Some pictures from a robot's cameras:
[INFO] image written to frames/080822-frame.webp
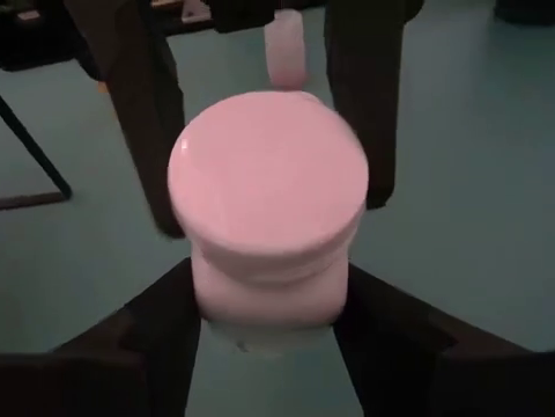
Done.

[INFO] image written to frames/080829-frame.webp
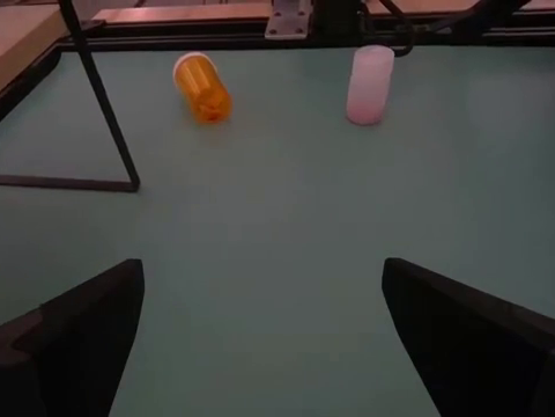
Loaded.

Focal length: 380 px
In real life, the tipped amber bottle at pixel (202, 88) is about 7.5 centimeters long.
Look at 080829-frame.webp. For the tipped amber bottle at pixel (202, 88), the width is 3.9 centimeters.
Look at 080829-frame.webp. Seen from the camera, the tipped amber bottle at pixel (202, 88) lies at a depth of 35.1 centimeters.
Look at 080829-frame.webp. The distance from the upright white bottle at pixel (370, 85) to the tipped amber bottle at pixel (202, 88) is 14.9 centimeters.
